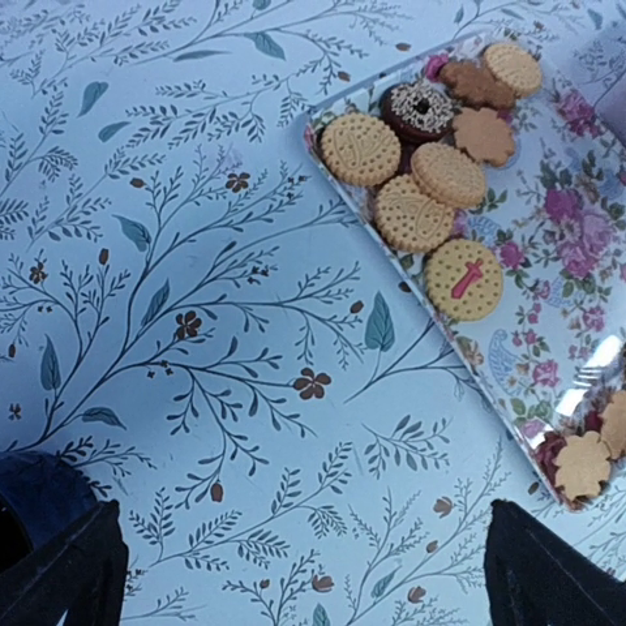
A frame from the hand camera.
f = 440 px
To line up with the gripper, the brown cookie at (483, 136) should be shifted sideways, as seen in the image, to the left.
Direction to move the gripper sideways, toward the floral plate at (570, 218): right.
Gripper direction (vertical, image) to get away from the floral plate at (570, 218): down.
